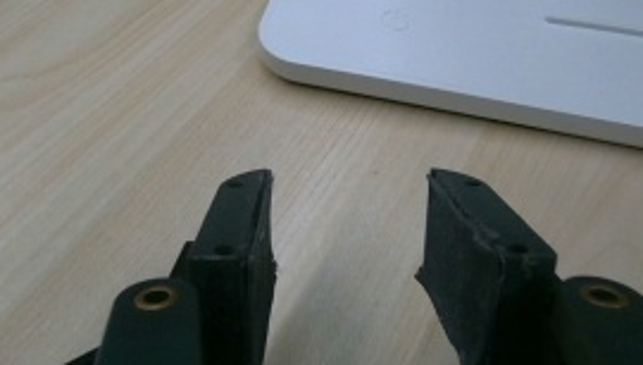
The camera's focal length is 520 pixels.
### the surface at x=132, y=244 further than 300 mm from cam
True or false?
False.

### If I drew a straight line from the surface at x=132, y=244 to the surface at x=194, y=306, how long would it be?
Estimated: 81 mm.

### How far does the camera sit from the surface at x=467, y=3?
176 mm or so.

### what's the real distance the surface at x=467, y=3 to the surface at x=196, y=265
The distance is about 144 mm.

